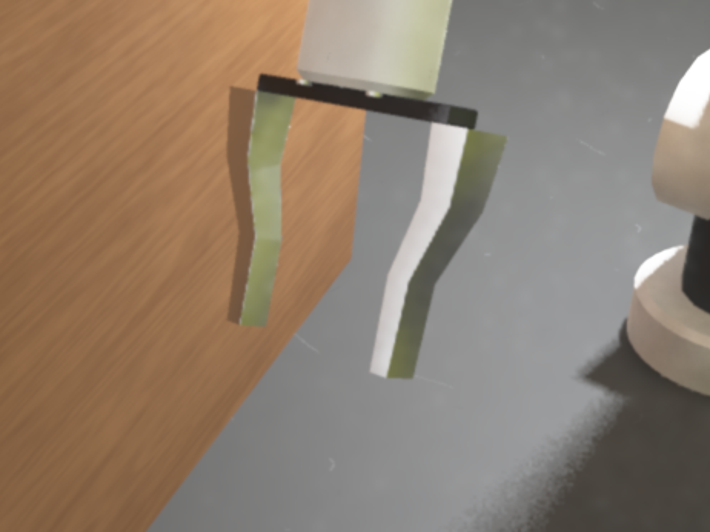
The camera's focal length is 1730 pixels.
The point at (x=696, y=39) is at a depth of 1300 mm.
The vector from the point at (x=603, y=374) to the point at (x=447, y=288) has a length of 106 mm.
The picture puts the point at (x=406, y=405) at a depth of 870 mm.
From the lens, the point at (x=447, y=288) is about 968 mm away.
Of the point at (x=598, y=506) and the point at (x=368, y=211), the one nearer the lens is the point at (x=598, y=506).
The real-world distance between the point at (x=672, y=14) and the point at (x=406, y=405) is approximately 578 mm.
The range from the camera to the point at (x=603, y=374) is 909 mm.
